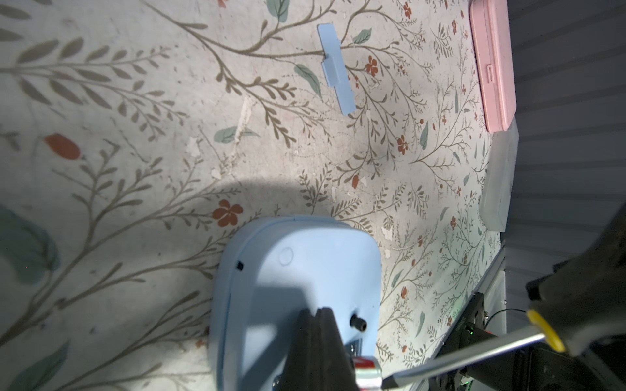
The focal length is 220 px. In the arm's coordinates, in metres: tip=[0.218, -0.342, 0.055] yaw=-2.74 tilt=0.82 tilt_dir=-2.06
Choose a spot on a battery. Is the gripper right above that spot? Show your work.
Battery: at (367, 369)
Spot straight below the gripper: (266, 289)
Error right in the image ~ 0.021 m
Error up in the image ~ -0.022 m
Image right, in the arm's axes = (cos(yaw), sin(yaw)) = (cos(-2.74), sin(-2.74)) = (-0.920, -0.391)
Image up, in the arm's axes = (-sin(yaw), cos(yaw)) = (0.391, -0.920)
Move = error right * image right + error up * image up = 0.021 * (-0.920, -0.391) + (-0.022) * (0.391, -0.920) = (-0.028, 0.012) m
Target = tip + move = (0.218, -0.342) + (-0.028, 0.012) = (0.190, -0.330) m
Length of the move = sqrt((-0.028)**2 + 0.012**2) = 0.030 m
Lined up (within 0.02 m)? 0.030 >= 0.02, so no
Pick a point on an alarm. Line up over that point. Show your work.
Alarm: at (297, 267)
Spot straight below the gripper: (266, 289)
Error right in the image ~ -0.008 m (as if seen from straight overhead; perspective puts the point's pixel right of the landing spot)
Error up in the image ~ 0.023 m
Image right, in the arm's axes = (cos(yaw), sin(yaw)) = (cos(-2.74), sin(-2.74)) = (-0.920, -0.391)
Image up, in the arm's axes = (-sin(yaw), cos(yaw)) = (0.391, -0.920)
Move = error right * image right + error up * image up = -0.008 * (-0.920, -0.391) + 0.023 * (0.391, -0.920) = (0.016, -0.018) m
Target = tip + move = (0.218, -0.342) + (0.016, -0.018) = (0.234, -0.360) m
Length of the move = sqrt(0.016**2 + (-0.018)**2) = 0.024 m
Lined up before the move (within 0.02 m)? 0.024 >= 0.02, so no
